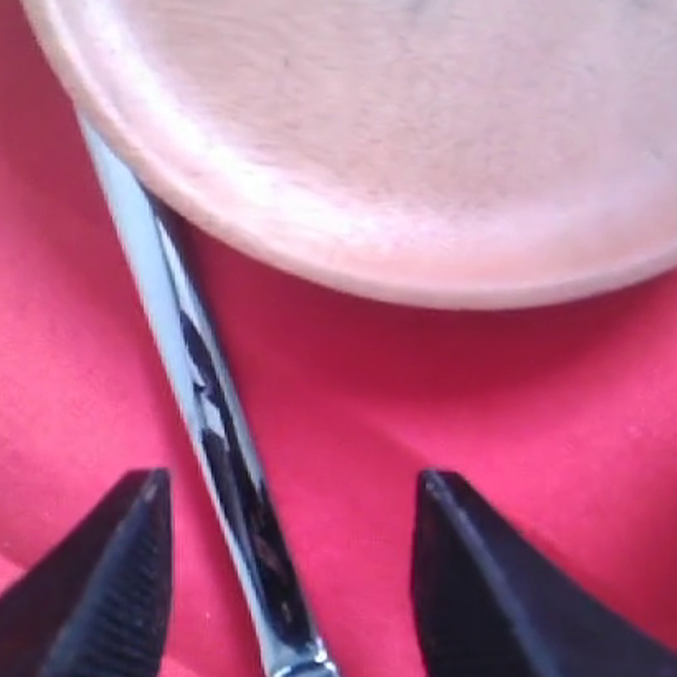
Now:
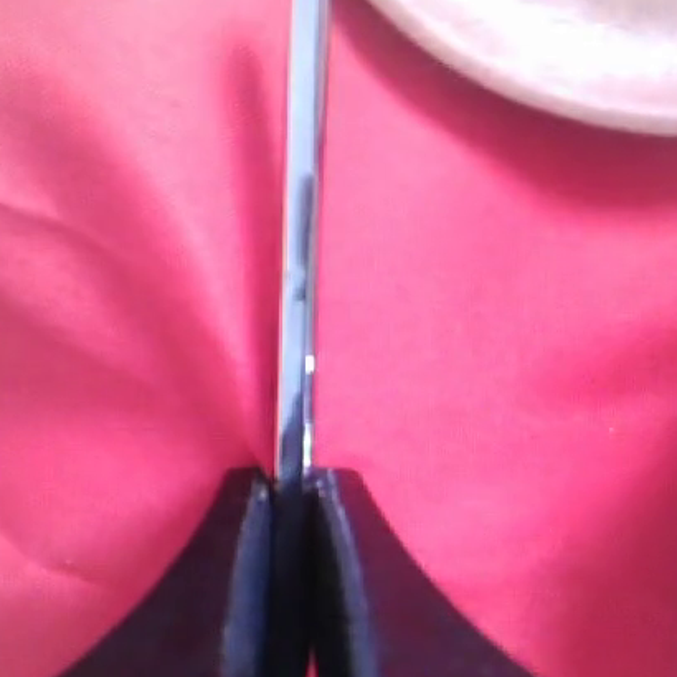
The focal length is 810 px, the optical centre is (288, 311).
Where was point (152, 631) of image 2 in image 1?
on the gripper
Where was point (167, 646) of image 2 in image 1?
on the gripper
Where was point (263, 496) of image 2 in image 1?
on the gripper
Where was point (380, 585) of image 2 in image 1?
on the gripper
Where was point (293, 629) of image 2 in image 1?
on the gripper
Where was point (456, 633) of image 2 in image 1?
on the gripper
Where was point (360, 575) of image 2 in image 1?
on the gripper
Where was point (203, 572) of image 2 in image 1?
on the gripper
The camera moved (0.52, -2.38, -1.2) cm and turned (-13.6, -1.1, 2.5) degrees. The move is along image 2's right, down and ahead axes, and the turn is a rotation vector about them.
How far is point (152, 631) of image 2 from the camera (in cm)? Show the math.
Same point in image 1: it moves with the camera, so can't triangulate
Estimated depth: about 7.5 cm
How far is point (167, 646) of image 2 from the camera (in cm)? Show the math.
Same point in image 1: it moves with the camera, so can't triangulate
Estimated depth: about 7.2 cm
